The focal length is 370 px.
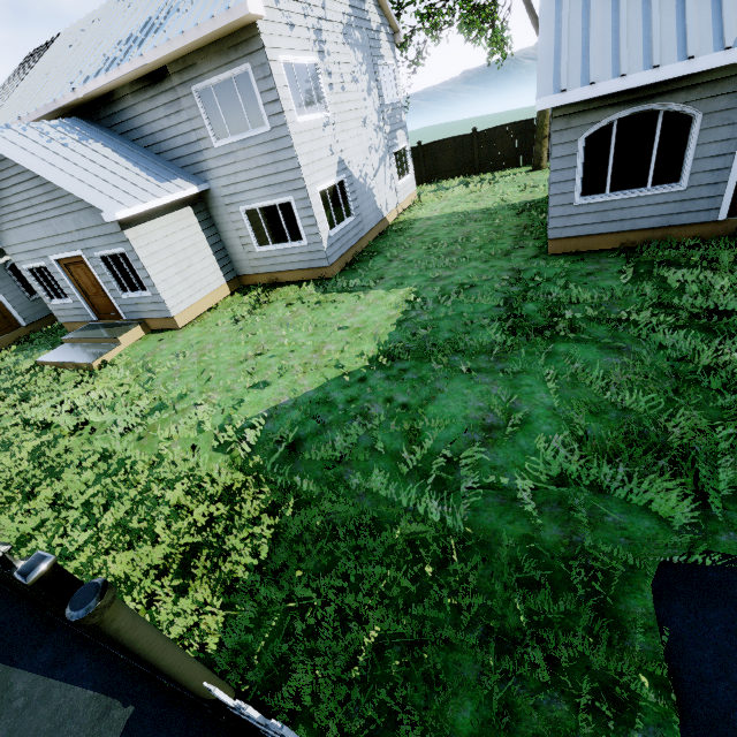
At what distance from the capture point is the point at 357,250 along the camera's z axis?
13.0 meters

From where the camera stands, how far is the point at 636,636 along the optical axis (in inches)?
120

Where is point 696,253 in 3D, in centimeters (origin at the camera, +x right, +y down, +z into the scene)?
(655, -229, 737)

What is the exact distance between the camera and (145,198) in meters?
9.59

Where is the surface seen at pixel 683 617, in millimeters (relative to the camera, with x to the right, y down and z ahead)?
(2627, 2080, 3074)

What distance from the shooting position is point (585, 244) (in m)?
8.77

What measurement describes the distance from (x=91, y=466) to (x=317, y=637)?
5.40 meters

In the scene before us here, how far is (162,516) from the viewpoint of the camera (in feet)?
17.1

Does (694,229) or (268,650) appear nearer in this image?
(268,650)

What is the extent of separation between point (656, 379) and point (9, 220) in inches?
642

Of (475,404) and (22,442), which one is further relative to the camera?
(22,442)

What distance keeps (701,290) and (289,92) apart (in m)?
10.1

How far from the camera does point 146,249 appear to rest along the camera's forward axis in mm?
10023

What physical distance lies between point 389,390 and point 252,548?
3073 mm

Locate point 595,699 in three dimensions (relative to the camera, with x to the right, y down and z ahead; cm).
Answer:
(172, 251, 279)

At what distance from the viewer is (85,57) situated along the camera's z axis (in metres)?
11.4

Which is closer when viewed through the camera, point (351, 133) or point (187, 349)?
point (187, 349)

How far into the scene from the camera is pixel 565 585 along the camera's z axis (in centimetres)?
348

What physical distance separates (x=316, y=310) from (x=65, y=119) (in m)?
9.48

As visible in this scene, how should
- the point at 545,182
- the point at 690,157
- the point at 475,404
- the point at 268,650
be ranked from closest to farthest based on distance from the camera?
the point at 268,650, the point at 475,404, the point at 690,157, the point at 545,182

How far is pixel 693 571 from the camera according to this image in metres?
3.32

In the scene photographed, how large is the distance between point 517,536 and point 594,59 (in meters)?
8.40

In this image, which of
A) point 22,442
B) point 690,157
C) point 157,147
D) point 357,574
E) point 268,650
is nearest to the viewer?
point 268,650
